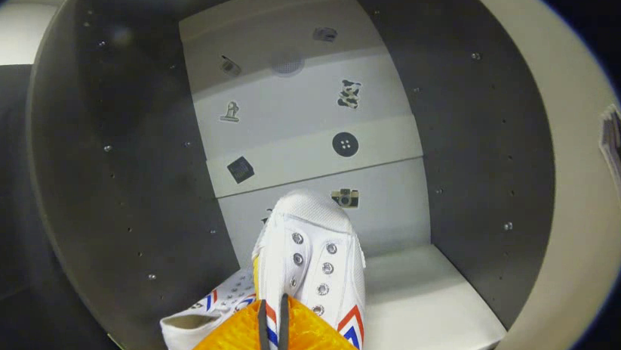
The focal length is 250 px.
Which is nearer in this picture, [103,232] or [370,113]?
[103,232]

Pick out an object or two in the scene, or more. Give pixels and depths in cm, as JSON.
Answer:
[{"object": "cabinet shelf", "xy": [430, 304], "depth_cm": 20.5}]

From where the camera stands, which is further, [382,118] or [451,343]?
[382,118]

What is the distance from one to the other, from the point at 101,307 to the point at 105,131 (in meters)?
0.184

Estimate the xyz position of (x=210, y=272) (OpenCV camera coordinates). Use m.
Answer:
(-0.131, 0.148, 0.286)

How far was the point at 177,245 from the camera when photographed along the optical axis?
241 millimetres

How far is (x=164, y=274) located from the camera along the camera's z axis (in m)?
0.201

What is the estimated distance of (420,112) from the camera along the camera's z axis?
0.309m

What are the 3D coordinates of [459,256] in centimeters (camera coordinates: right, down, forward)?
(19.2, 10.9, 25.5)

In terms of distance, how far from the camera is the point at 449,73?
0.197 meters

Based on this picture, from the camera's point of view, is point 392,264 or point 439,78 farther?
point 392,264

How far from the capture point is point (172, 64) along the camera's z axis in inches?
12.46

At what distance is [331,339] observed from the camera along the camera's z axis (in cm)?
8.5

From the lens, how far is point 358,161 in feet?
1.150

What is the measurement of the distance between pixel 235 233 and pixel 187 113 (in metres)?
0.234

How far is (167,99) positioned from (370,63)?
30.5 centimetres

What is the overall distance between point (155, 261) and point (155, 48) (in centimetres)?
34.2

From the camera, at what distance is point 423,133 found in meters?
0.321
